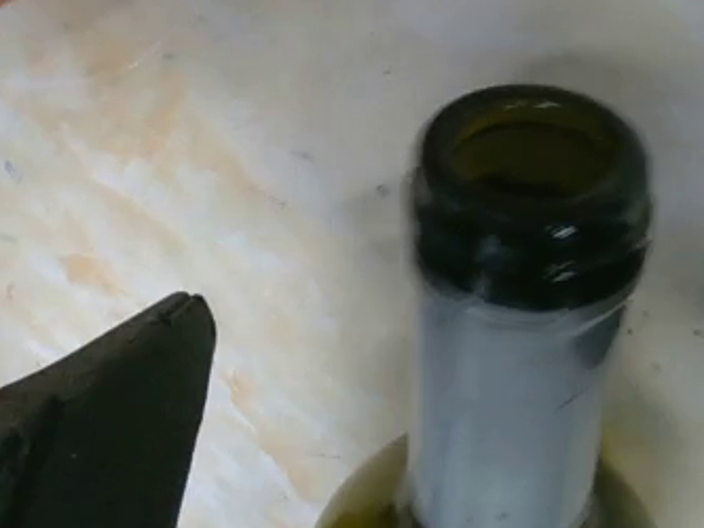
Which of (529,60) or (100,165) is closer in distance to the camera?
(529,60)

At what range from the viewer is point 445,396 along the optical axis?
12.8 centimetres

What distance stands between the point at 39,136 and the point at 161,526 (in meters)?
0.133

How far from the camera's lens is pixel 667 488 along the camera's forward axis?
0.622 ft

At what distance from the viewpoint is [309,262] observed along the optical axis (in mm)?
205

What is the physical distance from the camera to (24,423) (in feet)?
0.317

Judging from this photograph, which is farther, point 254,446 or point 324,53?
point 254,446

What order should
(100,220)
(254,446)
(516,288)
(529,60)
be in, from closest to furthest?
1. (516,288)
2. (529,60)
3. (100,220)
4. (254,446)

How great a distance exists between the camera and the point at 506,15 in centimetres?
13.5

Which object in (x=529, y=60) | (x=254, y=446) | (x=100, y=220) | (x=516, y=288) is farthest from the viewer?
(x=254, y=446)

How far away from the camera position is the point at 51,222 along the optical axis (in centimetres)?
25.7

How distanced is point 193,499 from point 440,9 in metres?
0.241

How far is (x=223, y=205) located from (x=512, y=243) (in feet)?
0.375

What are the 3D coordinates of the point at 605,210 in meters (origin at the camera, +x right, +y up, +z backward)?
(0.030, 0.006, -0.105)

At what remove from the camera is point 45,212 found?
0.255 meters

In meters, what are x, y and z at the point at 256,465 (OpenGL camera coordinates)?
(-0.028, -0.061, -0.290)

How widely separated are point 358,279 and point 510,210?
96mm

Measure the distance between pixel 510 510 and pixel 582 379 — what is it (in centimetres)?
2.6

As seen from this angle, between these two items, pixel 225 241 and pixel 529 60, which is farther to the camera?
pixel 225 241

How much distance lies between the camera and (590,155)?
4.41 inches

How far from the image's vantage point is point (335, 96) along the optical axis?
16.7cm

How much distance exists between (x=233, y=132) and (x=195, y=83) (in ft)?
0.040

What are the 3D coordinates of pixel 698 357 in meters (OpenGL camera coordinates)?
(0.063, -0.017, -0.160)
